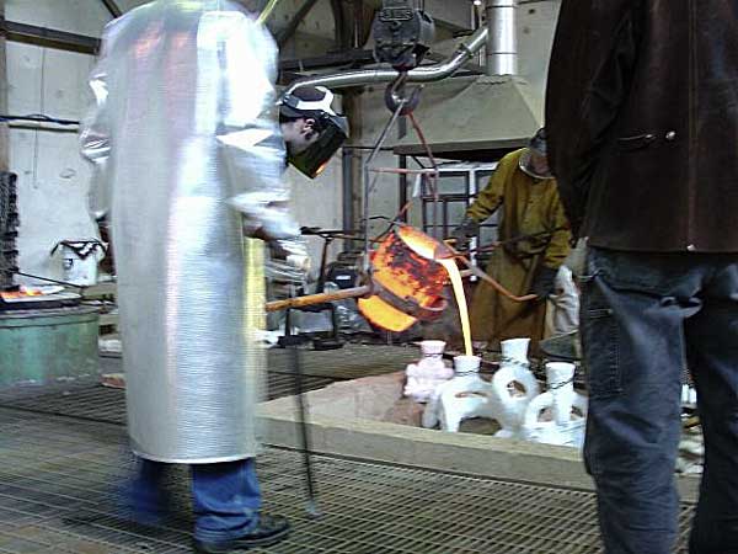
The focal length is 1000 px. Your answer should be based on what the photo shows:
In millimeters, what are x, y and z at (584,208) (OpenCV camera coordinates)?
(428, -135, 1986)

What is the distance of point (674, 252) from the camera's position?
177 centimetres

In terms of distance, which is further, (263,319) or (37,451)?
(37,451)

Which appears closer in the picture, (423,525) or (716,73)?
(716,73)

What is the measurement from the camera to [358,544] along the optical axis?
277 centimetres

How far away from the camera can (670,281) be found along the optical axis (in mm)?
1782

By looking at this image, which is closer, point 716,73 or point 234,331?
point 716,73

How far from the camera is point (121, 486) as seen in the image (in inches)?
135

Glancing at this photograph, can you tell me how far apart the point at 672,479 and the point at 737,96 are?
69cm

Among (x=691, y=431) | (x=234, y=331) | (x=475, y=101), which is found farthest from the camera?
(x=475, y=101)

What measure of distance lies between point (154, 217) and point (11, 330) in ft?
10.6

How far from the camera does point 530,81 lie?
11.1 metres

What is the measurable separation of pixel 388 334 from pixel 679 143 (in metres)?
6.26

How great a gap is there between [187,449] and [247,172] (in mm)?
747

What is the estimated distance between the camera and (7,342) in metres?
5.53

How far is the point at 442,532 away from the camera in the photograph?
2.86 metres

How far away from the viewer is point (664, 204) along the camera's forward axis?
5.83ft

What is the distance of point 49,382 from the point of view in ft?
18.5

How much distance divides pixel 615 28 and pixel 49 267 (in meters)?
8.42

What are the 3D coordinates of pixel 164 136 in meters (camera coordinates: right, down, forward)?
(-0.54, -0.37, 2.63)

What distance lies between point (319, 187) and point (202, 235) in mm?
9596

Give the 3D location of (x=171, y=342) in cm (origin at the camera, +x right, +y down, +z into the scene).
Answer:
(-52, 17, 263)

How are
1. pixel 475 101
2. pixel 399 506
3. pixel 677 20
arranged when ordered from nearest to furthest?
pixel 677 20
pixel 399 506
pixel 475 101
